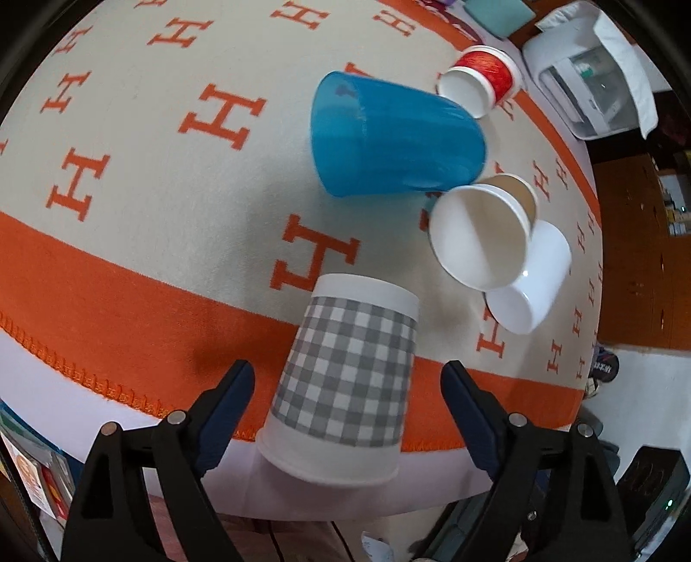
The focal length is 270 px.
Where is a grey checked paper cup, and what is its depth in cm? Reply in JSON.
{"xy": [345, 381], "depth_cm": 9.5}
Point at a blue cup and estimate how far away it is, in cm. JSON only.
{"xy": [388, 138], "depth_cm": 10.4}
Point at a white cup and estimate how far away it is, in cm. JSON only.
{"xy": [536, 281], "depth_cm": 15.9}
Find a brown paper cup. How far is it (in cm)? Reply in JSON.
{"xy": [480, 233], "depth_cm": 14.7}
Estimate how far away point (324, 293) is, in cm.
11.3
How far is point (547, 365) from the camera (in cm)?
26.1
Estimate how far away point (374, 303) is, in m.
0.10
